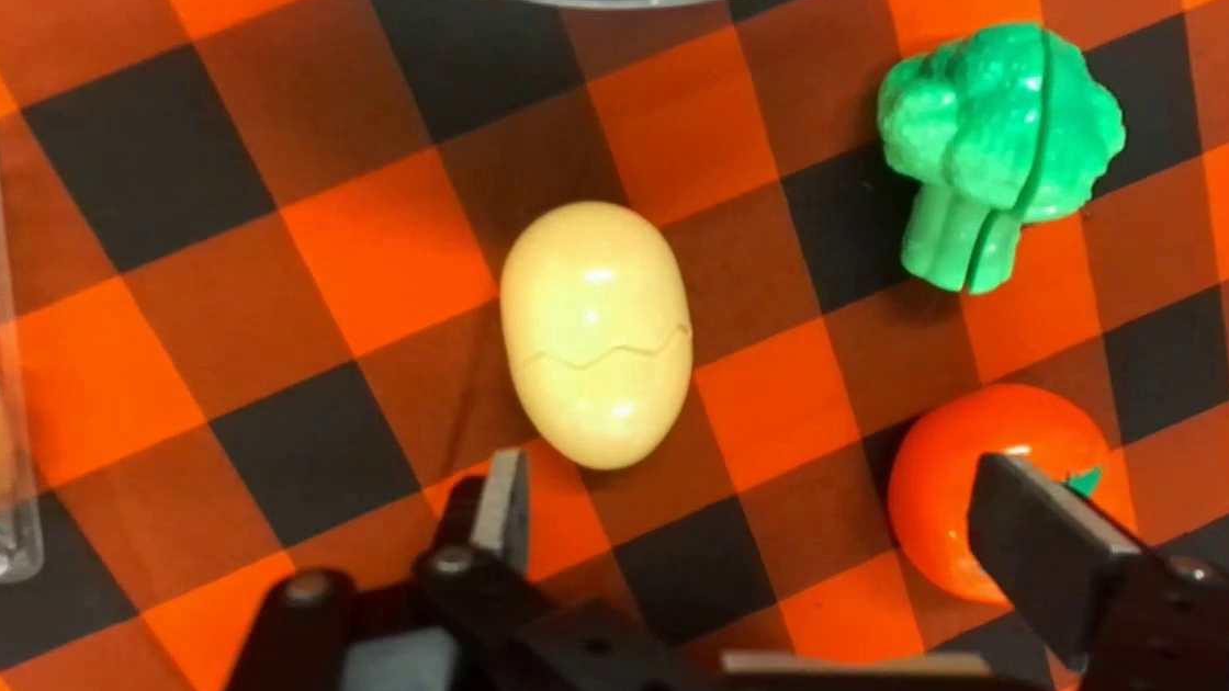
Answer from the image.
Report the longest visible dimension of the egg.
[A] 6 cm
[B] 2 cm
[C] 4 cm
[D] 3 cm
A
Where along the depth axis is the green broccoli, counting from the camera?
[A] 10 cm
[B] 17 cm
B
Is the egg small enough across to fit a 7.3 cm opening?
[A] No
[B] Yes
B
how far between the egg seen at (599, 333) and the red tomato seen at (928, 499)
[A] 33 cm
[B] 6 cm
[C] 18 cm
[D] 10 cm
D
